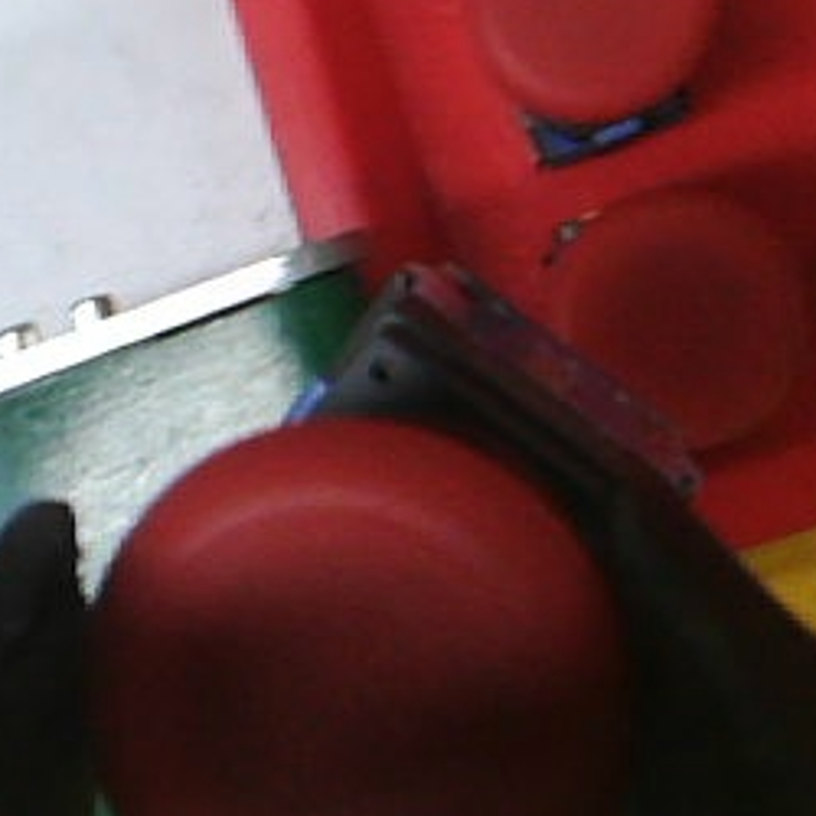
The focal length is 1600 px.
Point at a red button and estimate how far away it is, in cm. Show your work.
Position in the image: (360, 660)
Endpoints: (93, 700), (628, 700)
Span in the image = 628 - 93 = 535 px
Actual span ~ 3.4 cm
Depth = focal length * actual span / span in the image = 1600 * 3.4 / 535 = 10.2 cm
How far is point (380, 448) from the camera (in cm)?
10.2
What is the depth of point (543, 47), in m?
0.241
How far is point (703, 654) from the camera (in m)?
0.089
